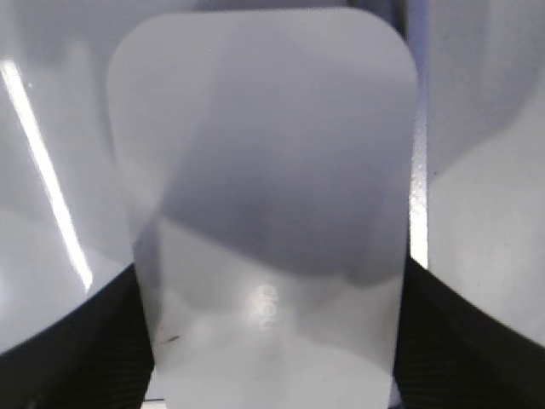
The surface at x=518, y=88 or the surface at x=210, y=169, which one's closer? -> the surface at x=210, y=169
Tell me how far into the scene the surface at x=375, y=114 sits, measured from the camera. [inches] -> 3.3 inches
How far does the camera sit from the white eraser seen at x=264, y=171? [inches] -> 3.4 inches
Is it more than 4.8 inches from the camera to the surface at x=378, y=72? Reply YES or NO. -> NO
what is distance of the surface at x=278, y=372 to the camera
[inches] -> 4.2 inches
How far apart, point to point, are the white eraser seen at x=264, y=171 and the surface at x=518, y=88? [inches] -> 3.0 inches
